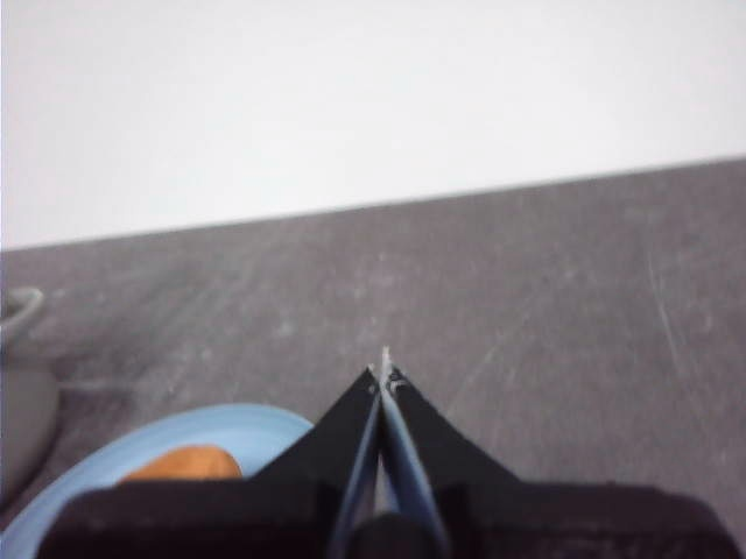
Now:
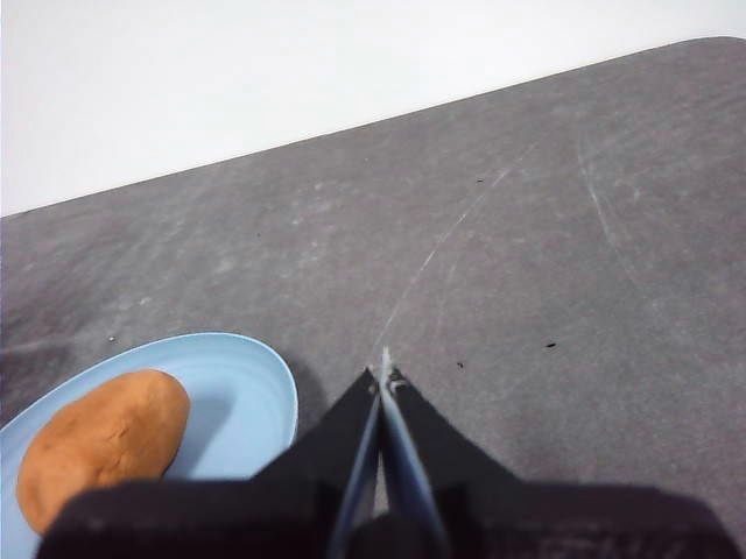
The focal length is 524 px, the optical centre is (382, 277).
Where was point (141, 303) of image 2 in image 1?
[203, 357]
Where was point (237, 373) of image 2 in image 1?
hidden
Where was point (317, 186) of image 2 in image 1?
[381, 257]
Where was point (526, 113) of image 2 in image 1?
[596, 210]
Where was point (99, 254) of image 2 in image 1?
[168, 296]
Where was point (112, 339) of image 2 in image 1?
[172, 391]
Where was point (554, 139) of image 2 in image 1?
[624, 244]
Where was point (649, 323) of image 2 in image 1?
[716, 476]
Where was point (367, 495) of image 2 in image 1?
on the gripper
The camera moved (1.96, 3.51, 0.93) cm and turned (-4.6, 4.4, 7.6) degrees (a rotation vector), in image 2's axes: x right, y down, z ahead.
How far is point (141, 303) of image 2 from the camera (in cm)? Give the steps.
Match in image 1: (203, 357)
Lens distortion: small
Corrected for the turn = (203, 357) rotated by (4.6, -4.4, -7.6) degrees = (169, 342)
Disparity in y = 342 − 303 = 39 px
Pixels from centre = 342 − 277 = 65 px
Depth = (focal length × move down − pixels from centre × move ahead) / disparity = (524 × 3.51 − 65 × 0.93) / 39 = (1839.24 − 60.45) / 39 = 1778.79 / 39 = 45.6 cm
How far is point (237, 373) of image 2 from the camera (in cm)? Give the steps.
Match in image 1: hidden, so can't triangulate
Depth by eye ≈ 33.9 cm
